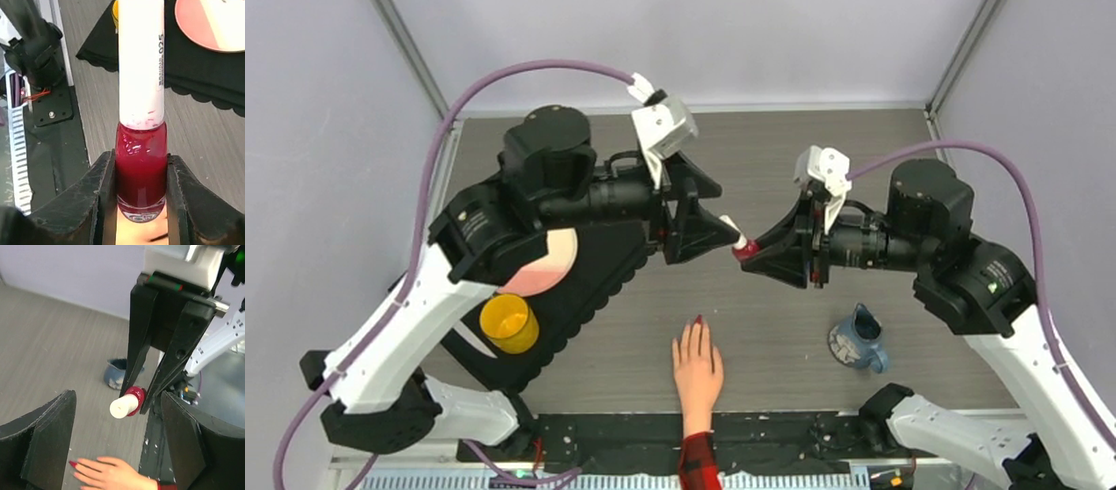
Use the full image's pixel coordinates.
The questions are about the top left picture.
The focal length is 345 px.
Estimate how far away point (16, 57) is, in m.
0.517
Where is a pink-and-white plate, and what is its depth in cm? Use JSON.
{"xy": [230, 9], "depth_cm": 65.9}
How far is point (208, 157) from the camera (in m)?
0.542
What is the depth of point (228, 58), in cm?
61.0
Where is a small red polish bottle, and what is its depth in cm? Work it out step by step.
Location: (141, 173)
Edge pixels: (119, 108), (163, 108)
Size in pixels = 163 - 119 = 44 px
True size ~ 1.6 cm
Depth = focal length * true size / size in pixels = 345 * 1.6 / 44 = 12.5 cm
